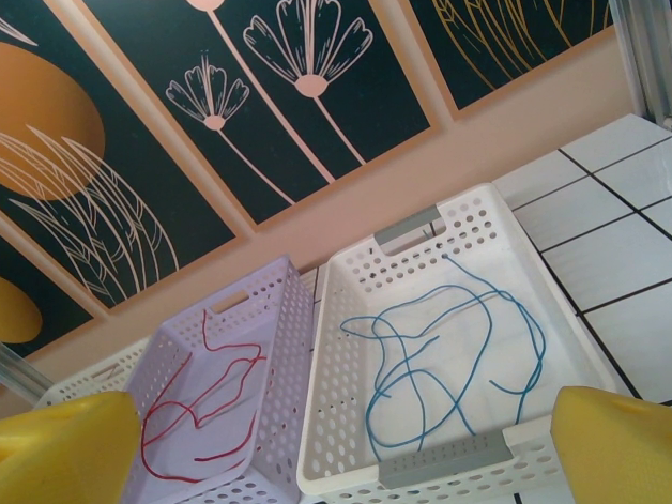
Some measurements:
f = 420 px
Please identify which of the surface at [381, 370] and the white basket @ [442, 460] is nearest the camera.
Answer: the white basket @ [442, 460]
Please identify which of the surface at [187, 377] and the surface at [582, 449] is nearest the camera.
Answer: the surface at [582, 449]
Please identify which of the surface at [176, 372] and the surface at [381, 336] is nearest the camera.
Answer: the surface at [381, 336]
